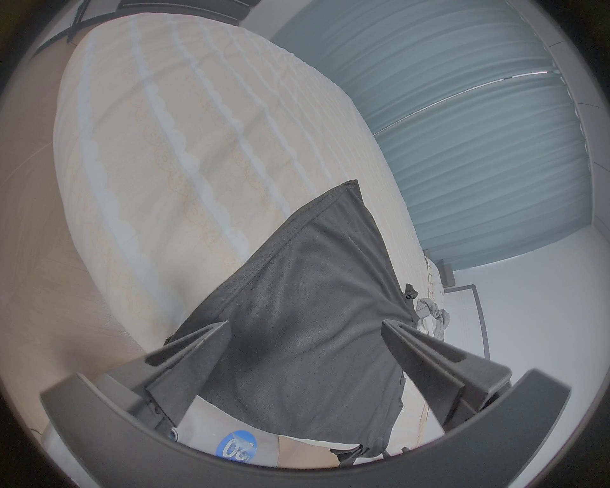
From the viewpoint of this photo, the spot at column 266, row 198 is 180 mm away.
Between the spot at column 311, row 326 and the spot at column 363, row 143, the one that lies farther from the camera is the spot at column 363, row 143.
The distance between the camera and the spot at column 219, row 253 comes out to 130 mm.
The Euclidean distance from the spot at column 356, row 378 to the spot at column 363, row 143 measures 817 mm.
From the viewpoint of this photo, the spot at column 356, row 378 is 209 mm away.
